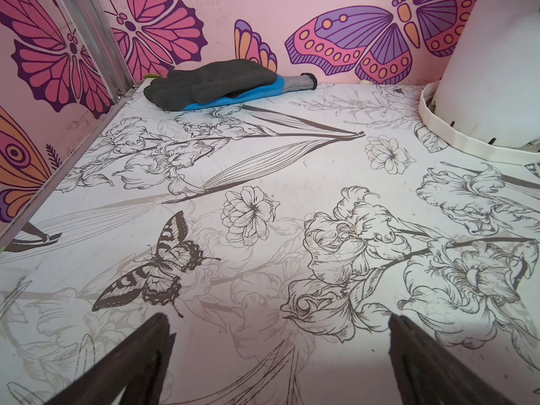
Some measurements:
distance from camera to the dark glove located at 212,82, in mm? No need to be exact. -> 323
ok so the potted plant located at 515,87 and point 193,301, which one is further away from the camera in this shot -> potted plant located at 515,87
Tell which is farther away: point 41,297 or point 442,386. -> point 41,297
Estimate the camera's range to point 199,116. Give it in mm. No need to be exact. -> 326
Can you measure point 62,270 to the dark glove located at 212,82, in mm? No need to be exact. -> 263
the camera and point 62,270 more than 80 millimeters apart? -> Yes
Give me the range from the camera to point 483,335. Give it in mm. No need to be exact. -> 149
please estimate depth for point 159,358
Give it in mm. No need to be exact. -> 87
